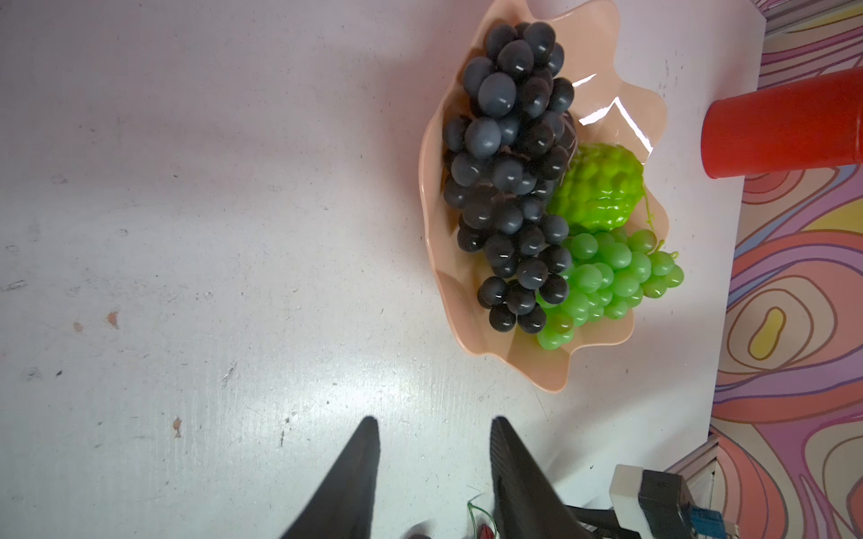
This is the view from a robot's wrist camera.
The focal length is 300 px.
To reach the fruit bowl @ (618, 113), how far do I go left or right, up or down, forward or back? Round it. Answer in a sentence. Answer: My fingers reach the fruit bowl once I move 16 centimeters right, 8 centimeters up and 22 centimeters forward.
Gripper-to-bumpy lime-green ball @ (600, 192) alignment offset, please. Round it. Answer in a sentence. Answer: The sideways and vertical offset from the gripper's axis to the bumpy lime-green ball @ (600, 192) is 12 centimeters right and 3 centimeters up.
Report the depth value at the bumpy lime-green ball @ (600, 192). Round it. Answer in a sentence. Answer: From the look of it, the bumpy lime-green ball @ (600, 192) is 22 centimeters from the camera.
